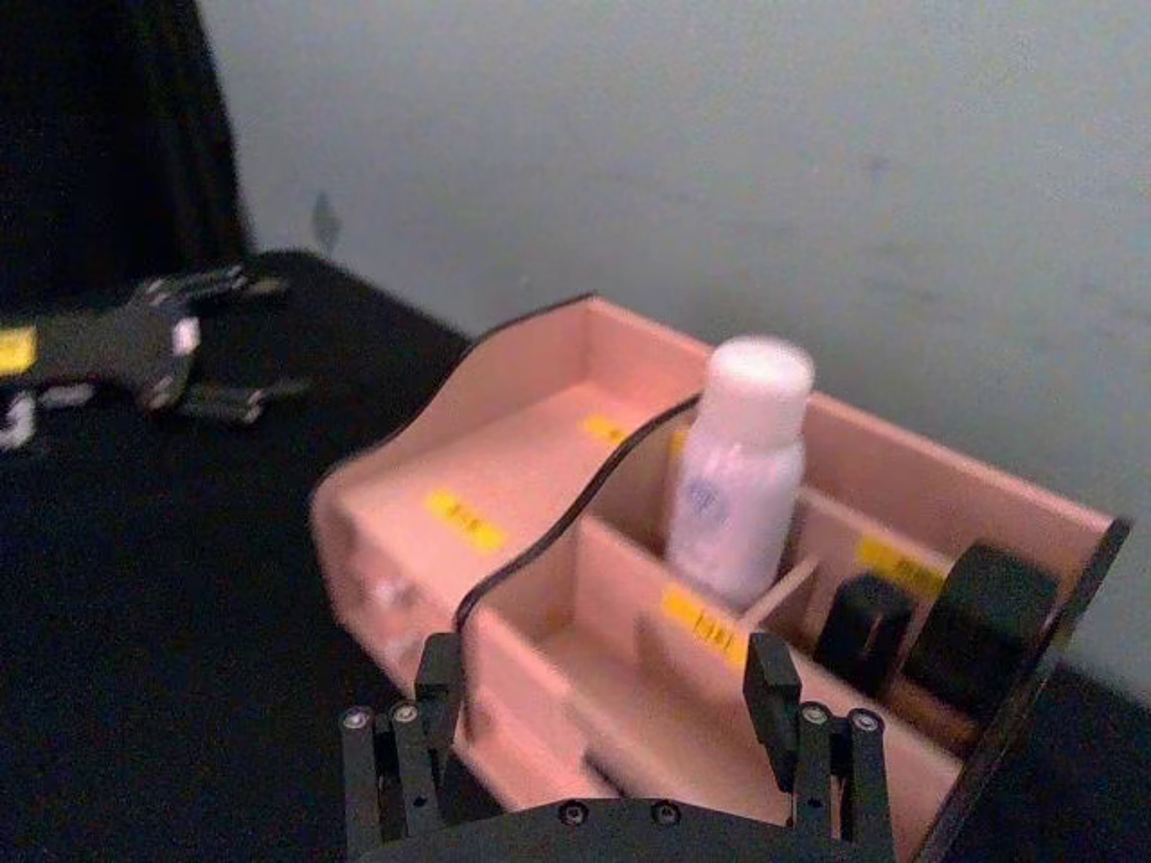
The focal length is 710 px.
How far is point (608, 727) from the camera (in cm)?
23.3
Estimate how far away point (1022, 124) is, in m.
0.305
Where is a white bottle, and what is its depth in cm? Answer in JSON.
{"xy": [741, 471], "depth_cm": 24.1}
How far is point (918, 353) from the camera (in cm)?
37.7
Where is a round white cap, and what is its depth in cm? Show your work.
Position in the image: (761, 376)
Endpoints: (743, 441), (769, 336)
Apparent size = sqrt((769 - 743)**2 + (441 - 336)**2) = 108 px
Actual size ~ 3.8 cm
Distance = focal length * actual size / apparent size = 710 * 3.8 / 108 = 25.0 cm
